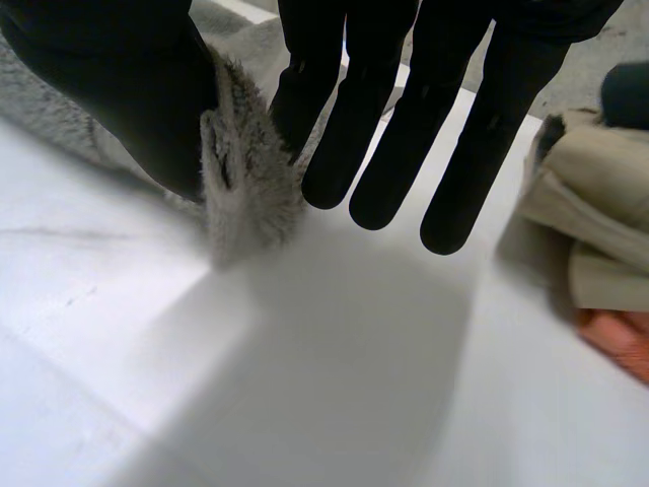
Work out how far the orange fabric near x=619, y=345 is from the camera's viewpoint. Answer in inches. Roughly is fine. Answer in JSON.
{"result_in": 6}
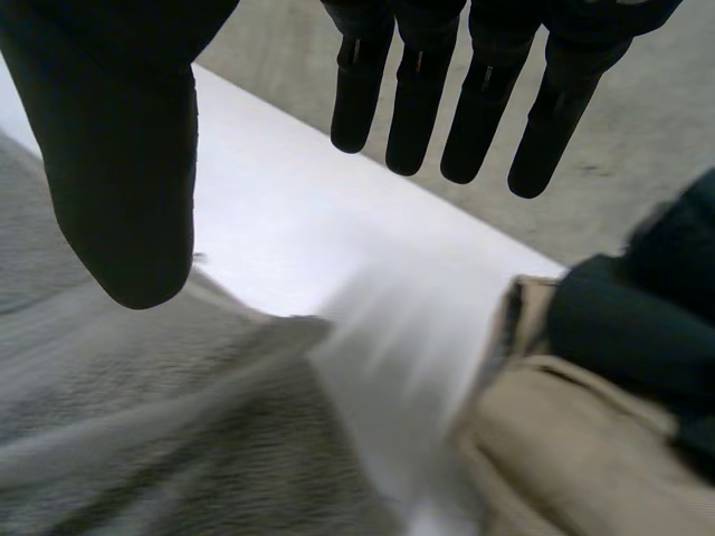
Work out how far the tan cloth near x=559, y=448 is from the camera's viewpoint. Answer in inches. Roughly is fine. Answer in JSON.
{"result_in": 5}
